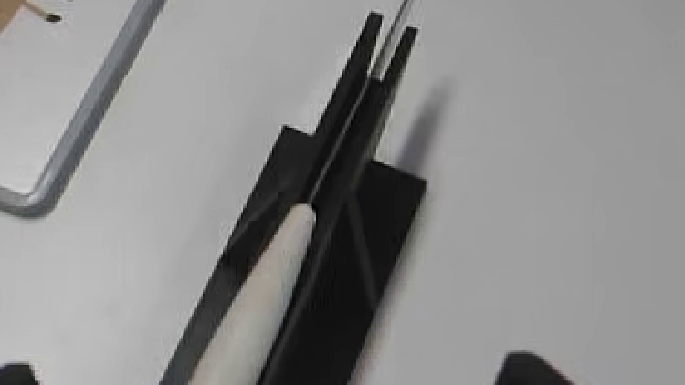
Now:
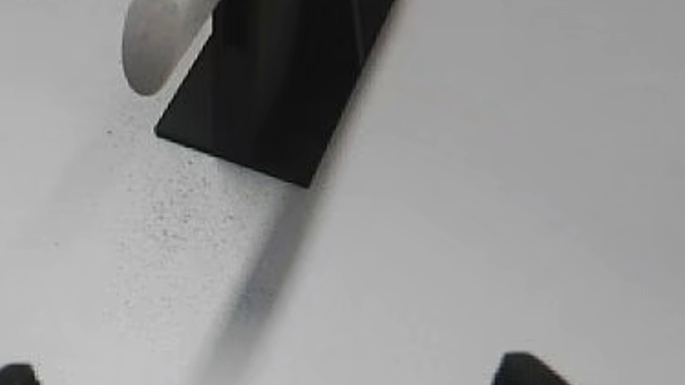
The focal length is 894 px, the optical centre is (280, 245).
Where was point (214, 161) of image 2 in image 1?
out of view
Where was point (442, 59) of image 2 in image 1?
[459, 300]
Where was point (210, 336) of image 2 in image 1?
out of view
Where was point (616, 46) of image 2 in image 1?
[649, 281]
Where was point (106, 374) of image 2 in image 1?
out of view
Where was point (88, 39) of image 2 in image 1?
[80, 277]
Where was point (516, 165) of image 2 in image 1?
out of view
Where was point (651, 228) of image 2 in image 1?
out of view
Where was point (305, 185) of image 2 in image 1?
out of view
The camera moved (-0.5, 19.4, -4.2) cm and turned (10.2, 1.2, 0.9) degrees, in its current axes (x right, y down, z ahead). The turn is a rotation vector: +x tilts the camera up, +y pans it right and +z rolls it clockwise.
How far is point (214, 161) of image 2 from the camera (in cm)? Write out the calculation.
Match in image 1: out of view, so can't triangulate
Estimated depth ~ 41.5 cm
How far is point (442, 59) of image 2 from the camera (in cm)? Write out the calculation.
Match in image 1: (459, 300)
Lens distortion: small
Without the rotation = (459, 300) rotated by (-10.2, -1.2, -0.9) degrees = (446, 460)
Shift in y = 460 - 59 = 401 px
Pixels from centre = 460 - 245 = 215 px
Depth = (focal length * move down - pixels from centre * move ahead) / shift = (894 * 19.4 - 215 * (-4.2)) / 401 = (17343.6 - (-903)) / 401 = 18246.6 / 401 = 45.5 cm
